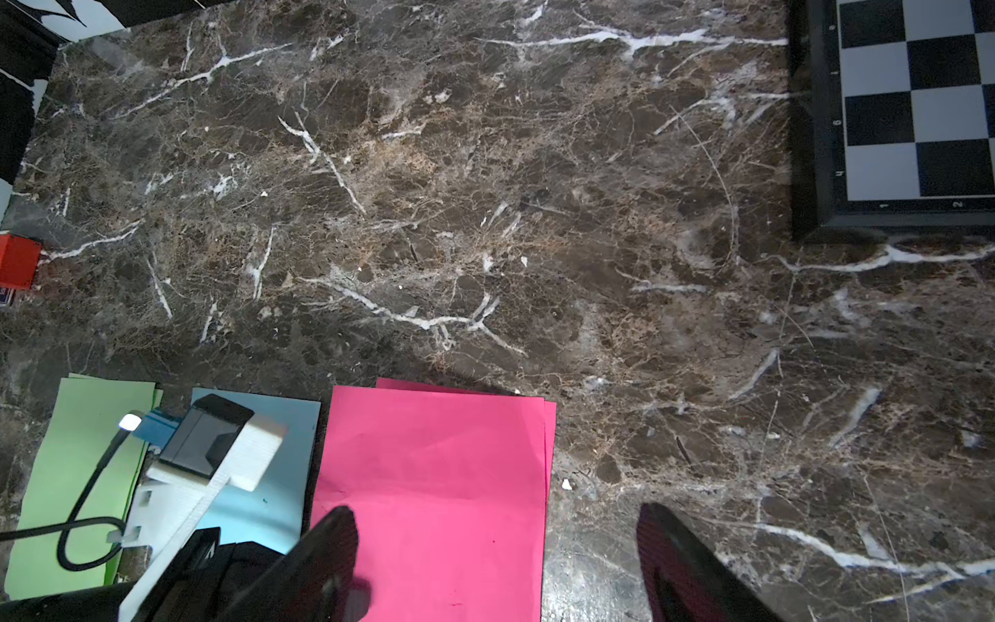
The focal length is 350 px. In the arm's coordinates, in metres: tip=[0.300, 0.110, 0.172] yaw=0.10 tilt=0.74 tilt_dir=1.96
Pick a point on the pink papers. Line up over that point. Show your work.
Pink papers: pixel (430, 475)
Where the gripper would land: (549, 456)
Offset right in the image ≈ -0.073 m
Offset up in the image ≈ -0.011 m
Image right, in the arm's axes = (cos(yaw), sin(yaw)) = (cos(0.10), sin(0.10)) = (0.995, 0.100)
Image up, in the arm's axes = (-sin(yaw), cos(yaw)) = (-0.100, 0.995)
Move = offset right × image right + offset up × image up = -0.073 × (0.995, 0.100) + (-0.011) × (-0.100, 0.995) = (-0.072, -0.018) m
Goal = tip + move = (0.300, 0.110) + (-0.072, -0.018) = (0.228, 0.092) m
Length of the move = √((-0.072)² + (-0.018)²) = 0.074 m
Lined up already (within 0.02 m)? 0.074 ≥ 0.02, so no
